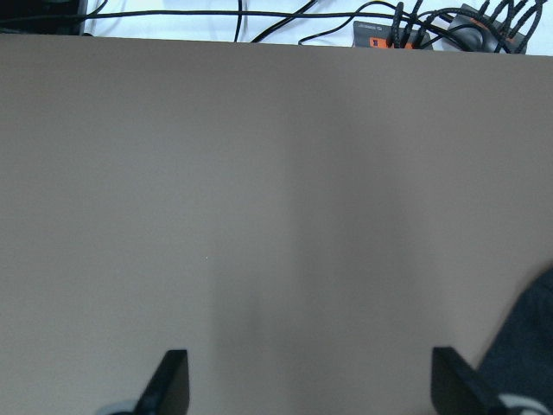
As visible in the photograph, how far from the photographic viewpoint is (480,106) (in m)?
0.40

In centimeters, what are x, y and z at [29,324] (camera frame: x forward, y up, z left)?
(27.3, -7.8, 16.9)

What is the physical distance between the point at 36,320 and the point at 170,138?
17.6cm

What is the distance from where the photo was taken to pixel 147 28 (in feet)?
1.55

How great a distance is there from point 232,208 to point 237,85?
0.13 m

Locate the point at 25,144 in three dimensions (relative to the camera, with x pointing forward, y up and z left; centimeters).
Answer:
(34.1, 5.5, 21.4)

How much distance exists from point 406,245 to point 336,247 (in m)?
0.06

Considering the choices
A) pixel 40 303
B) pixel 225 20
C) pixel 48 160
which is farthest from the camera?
pixel 225 20

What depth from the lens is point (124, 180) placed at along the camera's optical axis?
13.14 inches

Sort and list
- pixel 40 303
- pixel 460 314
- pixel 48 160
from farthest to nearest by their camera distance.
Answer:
pixel 48 160 → pixel 460 314 → pixel 40 303

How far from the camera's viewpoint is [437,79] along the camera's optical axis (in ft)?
1.32

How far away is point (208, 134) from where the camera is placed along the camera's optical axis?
36.3cm

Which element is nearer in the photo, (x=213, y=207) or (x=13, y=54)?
(x=213, y=207)

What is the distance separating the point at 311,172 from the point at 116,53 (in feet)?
0.75

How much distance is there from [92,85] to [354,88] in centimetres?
24.9

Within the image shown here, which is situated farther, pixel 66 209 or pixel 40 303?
pixel 66 209

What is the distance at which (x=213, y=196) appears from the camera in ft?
1.10

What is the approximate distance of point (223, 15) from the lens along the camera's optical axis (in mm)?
491

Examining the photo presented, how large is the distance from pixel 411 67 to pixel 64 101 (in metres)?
0.33

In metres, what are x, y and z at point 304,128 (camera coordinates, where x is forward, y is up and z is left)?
(0.369, 0.075, -0.025)

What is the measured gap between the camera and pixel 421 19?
494 mm

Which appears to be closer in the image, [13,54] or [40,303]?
[40,303]

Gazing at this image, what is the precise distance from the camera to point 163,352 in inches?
10.80
